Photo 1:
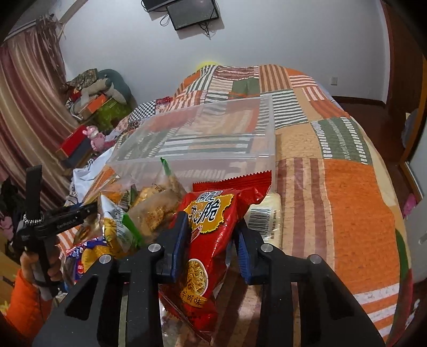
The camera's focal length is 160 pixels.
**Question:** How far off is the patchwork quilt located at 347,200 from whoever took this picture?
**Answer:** The camera is 0.145 meters from the patchwork quilt located at 347,200.

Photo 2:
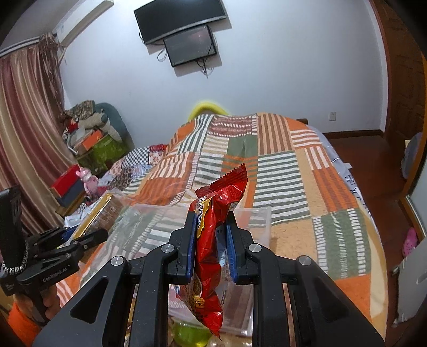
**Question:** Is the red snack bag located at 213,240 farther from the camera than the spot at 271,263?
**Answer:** Yes

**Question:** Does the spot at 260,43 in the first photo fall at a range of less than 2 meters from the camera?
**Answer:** Yes

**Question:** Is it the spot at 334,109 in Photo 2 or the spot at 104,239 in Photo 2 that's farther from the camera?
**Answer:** It would be the spot at 334,109 in Photo 2.

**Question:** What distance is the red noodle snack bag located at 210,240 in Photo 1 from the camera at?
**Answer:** Maybe 0.088 meters.

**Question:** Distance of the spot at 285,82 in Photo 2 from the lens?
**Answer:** 1.156 meters, roughly.

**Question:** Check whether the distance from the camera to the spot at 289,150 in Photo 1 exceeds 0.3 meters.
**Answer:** No

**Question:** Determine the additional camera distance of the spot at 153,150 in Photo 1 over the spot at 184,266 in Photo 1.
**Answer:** 0.275 meters farther.

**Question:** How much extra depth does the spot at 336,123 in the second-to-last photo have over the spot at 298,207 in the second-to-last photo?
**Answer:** The gap is 0.056 meters.

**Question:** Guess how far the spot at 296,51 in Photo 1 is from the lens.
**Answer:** The depth is 1.008 meters.

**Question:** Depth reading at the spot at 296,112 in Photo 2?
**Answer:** Roughly 1.304 meters.

